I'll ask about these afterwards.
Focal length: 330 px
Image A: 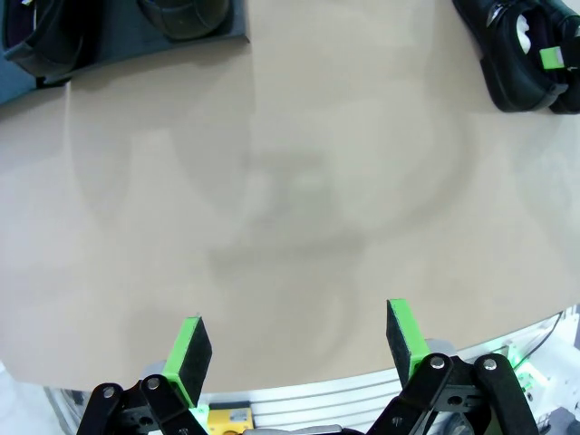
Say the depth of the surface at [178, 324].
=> approx. 0.35 meters
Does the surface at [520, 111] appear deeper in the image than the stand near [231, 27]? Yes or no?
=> yes
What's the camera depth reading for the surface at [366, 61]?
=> approx. 0.33 meters
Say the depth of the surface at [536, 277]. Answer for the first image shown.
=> approx. 0.38 meters
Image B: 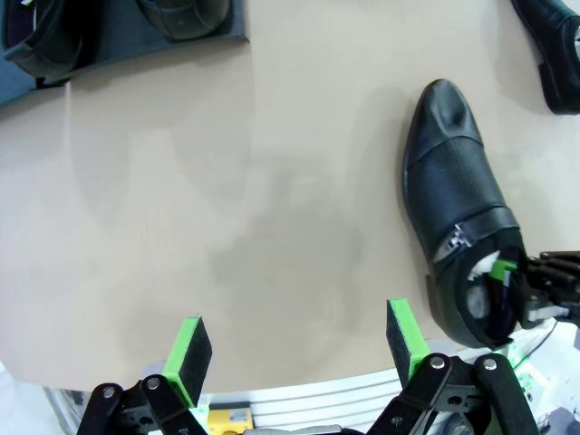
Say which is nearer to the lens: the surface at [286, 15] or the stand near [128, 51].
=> the stand near [128, 51]
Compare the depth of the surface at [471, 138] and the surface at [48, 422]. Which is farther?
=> the surface at [48, 422]
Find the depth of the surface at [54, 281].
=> approx. 0.33 meters
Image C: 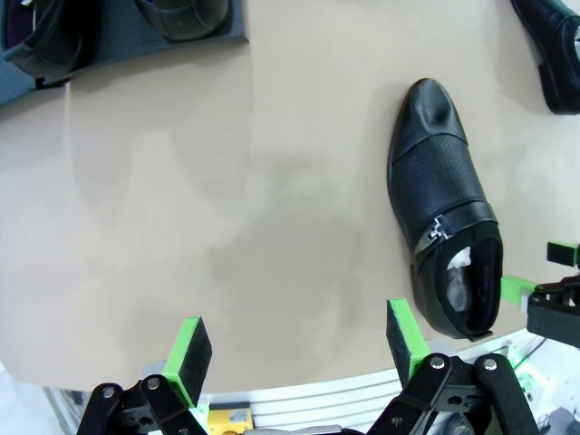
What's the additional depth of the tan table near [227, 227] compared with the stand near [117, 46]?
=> approx. 0.09 meters
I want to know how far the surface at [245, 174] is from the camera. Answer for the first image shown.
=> approx. 0.33 meters
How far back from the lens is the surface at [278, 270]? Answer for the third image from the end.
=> approx. 0.35 meters
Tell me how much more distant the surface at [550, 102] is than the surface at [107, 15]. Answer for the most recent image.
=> approx. 0.09 meters
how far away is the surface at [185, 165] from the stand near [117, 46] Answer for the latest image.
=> approx. 0.14 meters
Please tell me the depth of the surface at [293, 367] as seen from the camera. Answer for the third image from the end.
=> approx. 0.36 meters
